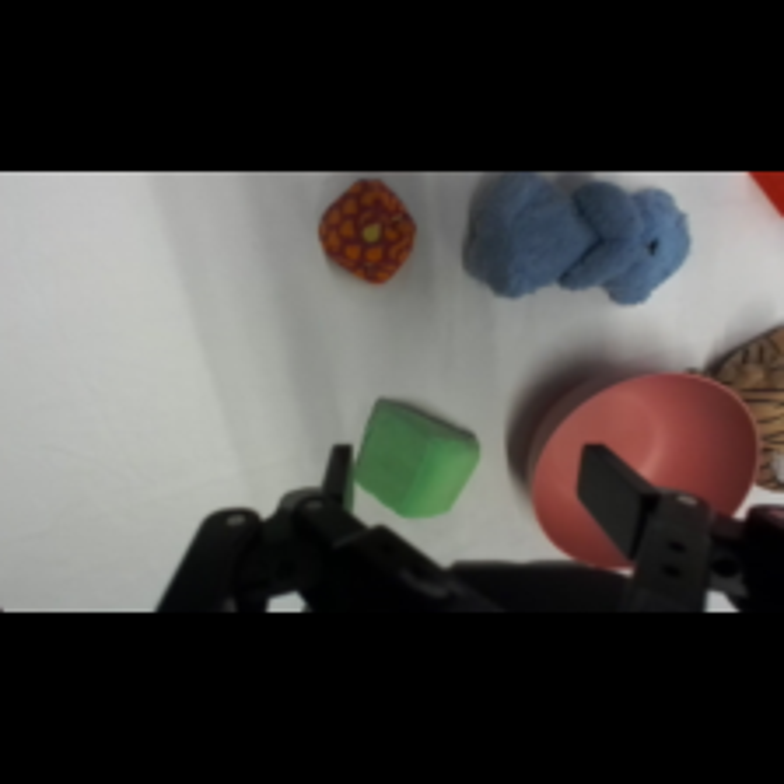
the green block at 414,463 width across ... 0.092 metres
